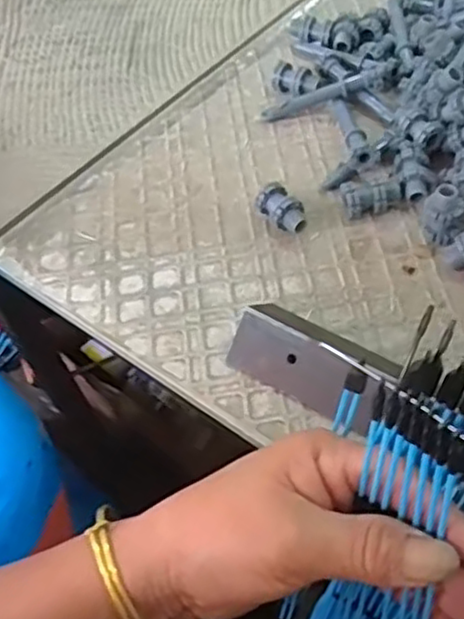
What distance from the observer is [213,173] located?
0.498 metres

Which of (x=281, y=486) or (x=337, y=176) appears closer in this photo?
(x=281, y=486)

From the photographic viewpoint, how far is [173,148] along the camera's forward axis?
0.520 m

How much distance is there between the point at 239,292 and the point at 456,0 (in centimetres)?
31.9

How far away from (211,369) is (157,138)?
21.4 cm

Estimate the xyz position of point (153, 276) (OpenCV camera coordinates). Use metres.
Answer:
(-0.049, -0.022, 0.447)

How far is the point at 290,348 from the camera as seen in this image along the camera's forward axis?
0.378 m

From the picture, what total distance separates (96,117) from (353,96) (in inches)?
7.96

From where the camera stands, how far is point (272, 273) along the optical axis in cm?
43.7

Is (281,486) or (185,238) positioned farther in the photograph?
(185,238)

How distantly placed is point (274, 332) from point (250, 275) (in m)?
0.067

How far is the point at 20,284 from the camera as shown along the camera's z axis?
45.6 centimetres

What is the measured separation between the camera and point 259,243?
17.74 inches

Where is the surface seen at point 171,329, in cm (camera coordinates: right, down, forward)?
(-3.6, 1.1, 42.0)

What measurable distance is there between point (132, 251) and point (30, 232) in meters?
0.076

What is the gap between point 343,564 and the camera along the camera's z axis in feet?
0.780

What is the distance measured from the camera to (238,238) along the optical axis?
45.6 centimetres

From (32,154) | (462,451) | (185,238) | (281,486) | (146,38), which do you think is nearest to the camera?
(462,451)

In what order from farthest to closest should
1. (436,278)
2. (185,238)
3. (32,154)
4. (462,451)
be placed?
1. (32,154)
2. (185,238)
3. (436,278)
4. (462,451)

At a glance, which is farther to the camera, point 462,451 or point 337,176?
point 337,176

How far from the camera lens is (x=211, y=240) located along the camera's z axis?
0.458m

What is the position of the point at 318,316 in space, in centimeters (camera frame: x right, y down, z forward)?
(5.3, 0.4, 41.3)

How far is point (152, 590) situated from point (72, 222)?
0.935ft
